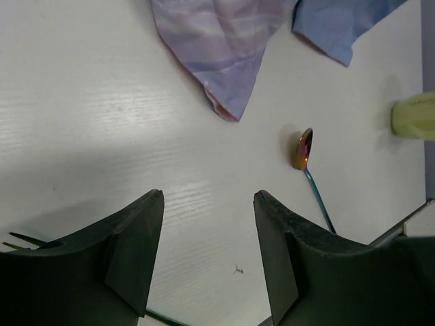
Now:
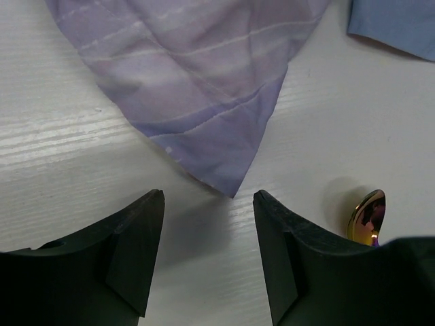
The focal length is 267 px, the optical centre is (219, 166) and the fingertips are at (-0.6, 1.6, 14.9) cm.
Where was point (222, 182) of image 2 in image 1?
[234, 109]
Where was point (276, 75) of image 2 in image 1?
[262, 46]
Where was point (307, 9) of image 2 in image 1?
[283, 8]
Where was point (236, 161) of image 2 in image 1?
[242, 96]
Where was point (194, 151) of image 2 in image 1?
[223, 84]
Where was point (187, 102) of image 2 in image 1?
[222, 51]
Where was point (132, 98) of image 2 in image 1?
[193, 43]
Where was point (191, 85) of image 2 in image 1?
[225, 41]
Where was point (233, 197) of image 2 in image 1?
[238, 123]
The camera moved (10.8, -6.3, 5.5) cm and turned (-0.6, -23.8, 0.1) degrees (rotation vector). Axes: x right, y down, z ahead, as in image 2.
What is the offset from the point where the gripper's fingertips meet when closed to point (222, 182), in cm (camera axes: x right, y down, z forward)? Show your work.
Match in image 1: (234, 109)
Lens distortion: small
Corrected for the turn = (234, 109) rotated by (0.6, 23.8, -0.1) degrees = (355, 99)
Shift in x = 355 - 222 = 133 px
Pixels from centre = 355 - 219 = 136 px
Depth = (focal length * move right - pixels from centre * move ahead) / shift = (267 * 10.8 - 136 * 5.5) / 133 = (2883.6 - 748) / 133 = 2135.6 / 133 = 16.1 cm
Right of the camera = (x - centre x) * depth / focal length = (222 - 219) * 16.1 / 267 = 0.2 cm
Down from the camera = (y - centre y) * depth / focal length = (182 - 166) * 16.1 / 267 = 1.0 cm
Offset = (right, down, depth) - fingertips = (0.2, 1.0, 16.1) - (-0.6, 1.6, 14.9) = (0.8, -0.6, 1.2) cm
If I closed now, would that point be between the fingertips? maybe
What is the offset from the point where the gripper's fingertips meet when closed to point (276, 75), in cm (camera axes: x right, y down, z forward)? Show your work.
Match in image 1: (262, 46)
Lens distortion: small
Corrected for the turn = (262, 46) rotated by (0.6, 23.8, -0.1) degrees = (392, 21)
Shift in x = 392 - 276 = 116 px
Pixels from centre = 392 - 219 = 173 px
Depth = (focal length * move right - pixels from centre * move ahead) / shift = (267 * 10.8 - 173 * 5.5) / 116 = (2883.6 - 951.5) / 116 = 1932.1 / 116 = 16.7 cm
Right of the camera ~ 3.6 cm
Down from the camera ~ -5.8 cm
Offset = (right, down, depth) - fingertips = (3.6, -5.8, 16.7) - (-0.6, 1.6, 14.9) = (4.2, -7.4, 1.8) cm
If I closed now, would that point be between the fingertips? no
